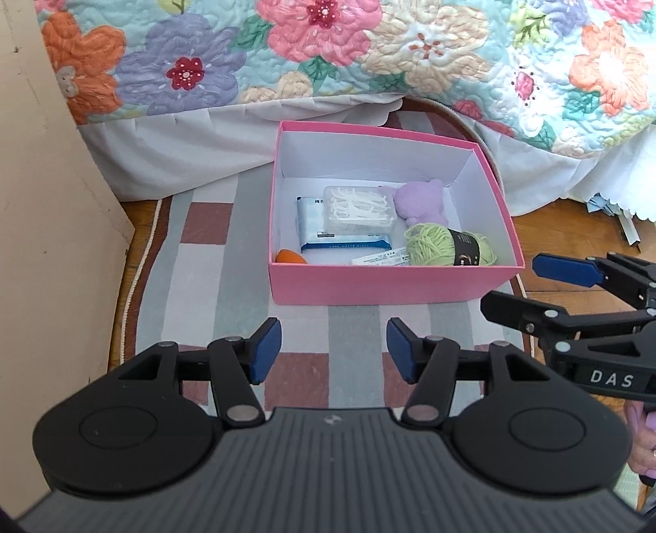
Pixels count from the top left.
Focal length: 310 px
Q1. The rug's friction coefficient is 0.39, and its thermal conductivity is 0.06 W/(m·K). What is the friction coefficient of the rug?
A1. 0.39

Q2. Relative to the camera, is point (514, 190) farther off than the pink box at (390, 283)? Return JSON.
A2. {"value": true}

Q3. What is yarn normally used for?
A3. It is used for knitting or crocheting.

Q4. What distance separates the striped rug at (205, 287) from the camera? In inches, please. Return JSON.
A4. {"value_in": 13.9}

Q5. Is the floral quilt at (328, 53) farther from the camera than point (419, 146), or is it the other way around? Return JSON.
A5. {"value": "point (419, 146)"}

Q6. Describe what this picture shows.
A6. An open pink box holding several small items sits on a patterned rug beside a bed with a flowery cover, with black gripper parts in the foreground.

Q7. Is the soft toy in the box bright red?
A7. No, it's purple.

